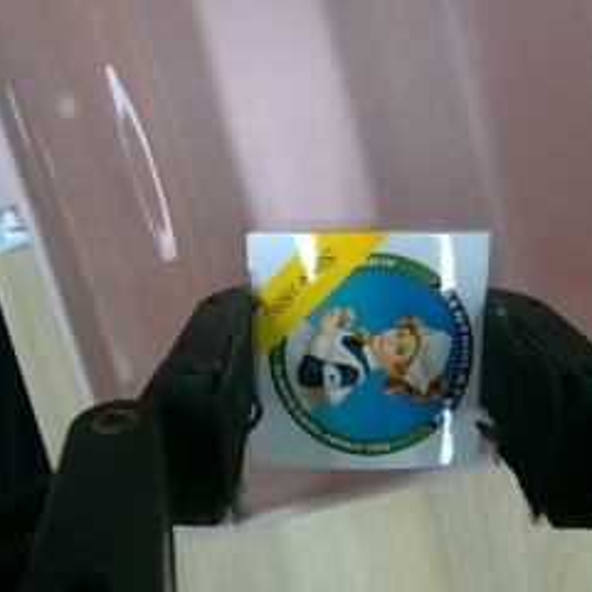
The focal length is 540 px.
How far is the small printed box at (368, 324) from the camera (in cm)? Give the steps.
Real size ≈ 4.6 cm
Edges: (368, 230), (368, 467)
Size in pixels = 467 - 230 = 237 px
Distance from the camera = focal length * real size / size in pixels = 540 * 4.6 / 237 = 10.5 cm
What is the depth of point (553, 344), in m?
0.079
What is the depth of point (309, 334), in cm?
9.8
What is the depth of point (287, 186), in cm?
23.9
